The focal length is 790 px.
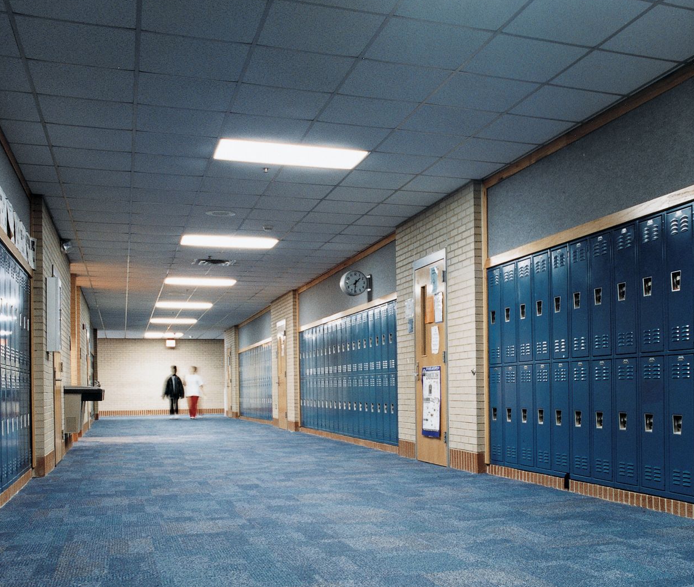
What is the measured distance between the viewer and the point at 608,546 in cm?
400

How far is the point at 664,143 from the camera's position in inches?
216

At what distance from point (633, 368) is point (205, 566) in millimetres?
3382

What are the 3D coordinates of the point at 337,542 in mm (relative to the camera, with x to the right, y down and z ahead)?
(-59, 1402, 4378)

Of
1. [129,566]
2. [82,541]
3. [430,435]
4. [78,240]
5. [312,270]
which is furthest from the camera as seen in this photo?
[312,270]

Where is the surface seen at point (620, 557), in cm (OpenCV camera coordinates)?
(135, 130, 369)

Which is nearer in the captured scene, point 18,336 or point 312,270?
point 18,336

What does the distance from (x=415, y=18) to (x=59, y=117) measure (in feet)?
10.2

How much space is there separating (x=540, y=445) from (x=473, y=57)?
3.39m

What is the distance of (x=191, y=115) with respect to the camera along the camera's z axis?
6356 mm

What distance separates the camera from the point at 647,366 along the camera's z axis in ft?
17.8

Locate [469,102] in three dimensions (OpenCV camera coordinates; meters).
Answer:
(0.92, -1.38, 6.05)

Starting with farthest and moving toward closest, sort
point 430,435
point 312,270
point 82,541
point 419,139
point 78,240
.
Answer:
point 312,270, point 78,240, point 430,435, point 419,139, point 82,541

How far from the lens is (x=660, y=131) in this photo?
5554 millimetres

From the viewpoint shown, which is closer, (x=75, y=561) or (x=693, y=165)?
(x=75, y=561)

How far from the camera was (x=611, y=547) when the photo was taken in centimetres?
395

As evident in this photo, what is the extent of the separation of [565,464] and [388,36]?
11.9 ft

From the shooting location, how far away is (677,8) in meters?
4.49

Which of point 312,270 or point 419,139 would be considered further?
point 312,270

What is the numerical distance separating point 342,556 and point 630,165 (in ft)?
12.0

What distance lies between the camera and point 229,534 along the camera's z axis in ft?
15.5

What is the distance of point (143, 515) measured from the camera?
5.53 metres

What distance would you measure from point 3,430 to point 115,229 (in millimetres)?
4496
